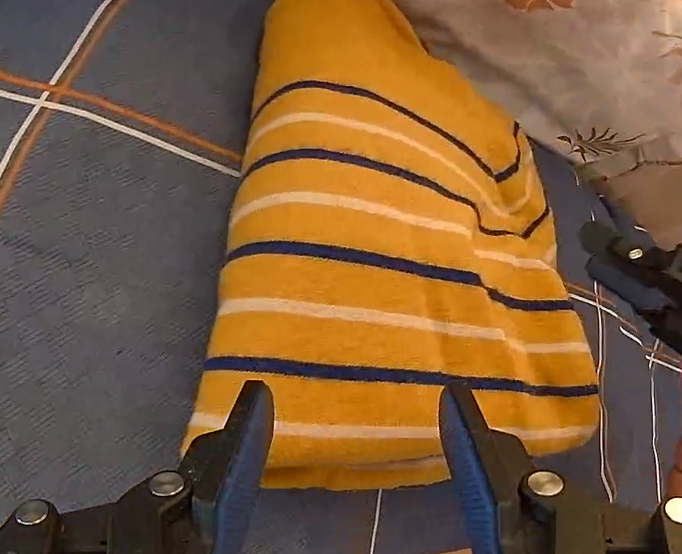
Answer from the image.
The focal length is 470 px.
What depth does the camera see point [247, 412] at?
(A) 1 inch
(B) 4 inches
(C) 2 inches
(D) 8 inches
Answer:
(B)
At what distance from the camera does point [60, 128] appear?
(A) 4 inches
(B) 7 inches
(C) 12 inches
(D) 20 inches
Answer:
(B)
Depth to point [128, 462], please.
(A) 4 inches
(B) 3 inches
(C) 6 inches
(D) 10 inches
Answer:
(C)
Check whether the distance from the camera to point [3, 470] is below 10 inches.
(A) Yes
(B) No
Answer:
(A)
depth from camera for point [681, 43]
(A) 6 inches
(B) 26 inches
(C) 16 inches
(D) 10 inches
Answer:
(D)
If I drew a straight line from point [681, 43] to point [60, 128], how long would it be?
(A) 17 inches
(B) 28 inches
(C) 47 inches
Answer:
(A)
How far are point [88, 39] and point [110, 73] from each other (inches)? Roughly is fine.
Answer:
1 inch
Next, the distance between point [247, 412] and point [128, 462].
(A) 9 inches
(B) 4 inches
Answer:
(B)
